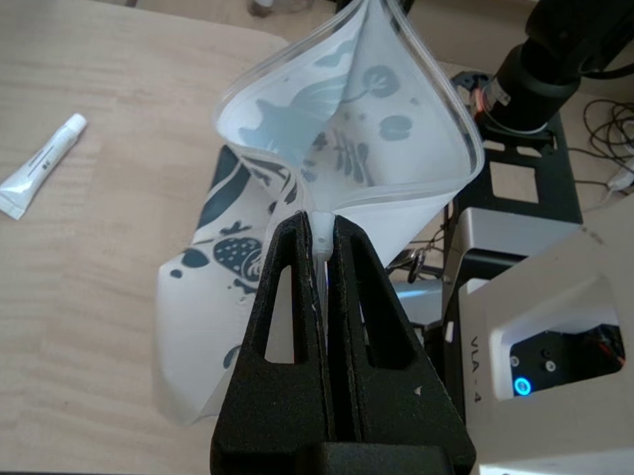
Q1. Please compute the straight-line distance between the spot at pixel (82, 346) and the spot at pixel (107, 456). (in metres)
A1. ~0.055 m

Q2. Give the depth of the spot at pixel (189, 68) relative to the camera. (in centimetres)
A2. ~31.3 cm

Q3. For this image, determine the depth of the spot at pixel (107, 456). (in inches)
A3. ~7.8 in

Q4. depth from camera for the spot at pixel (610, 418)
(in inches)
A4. ~10.5 in

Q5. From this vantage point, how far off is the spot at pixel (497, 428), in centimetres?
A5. ~37.6 cm

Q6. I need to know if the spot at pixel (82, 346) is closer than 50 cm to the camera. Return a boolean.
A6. true

